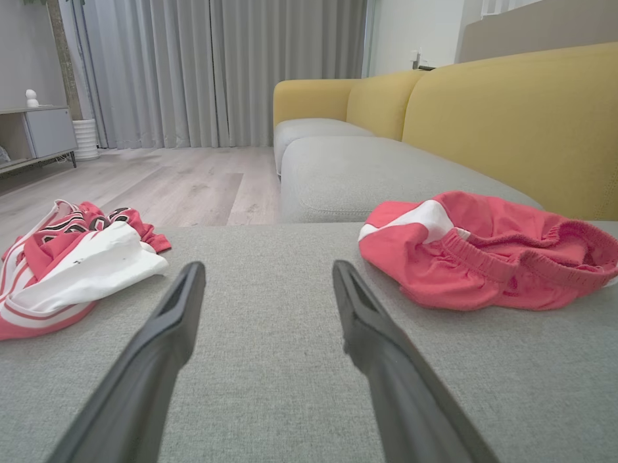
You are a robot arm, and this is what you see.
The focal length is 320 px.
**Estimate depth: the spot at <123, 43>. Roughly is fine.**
318 cm

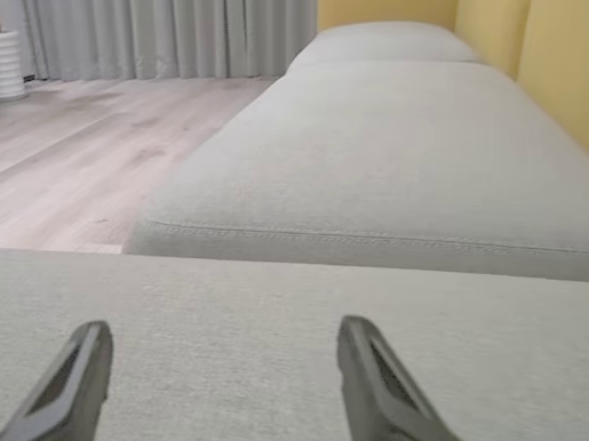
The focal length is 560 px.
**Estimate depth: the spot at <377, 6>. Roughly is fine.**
275 cm

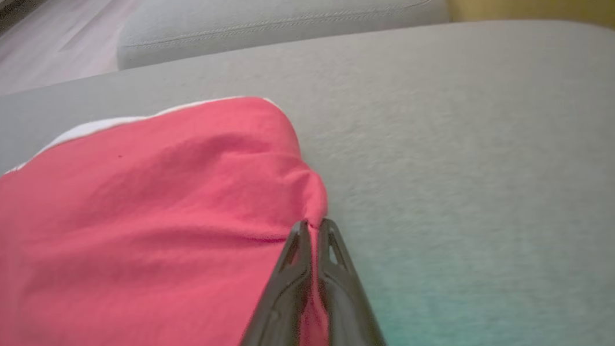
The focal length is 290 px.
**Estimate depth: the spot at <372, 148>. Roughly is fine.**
18 cm

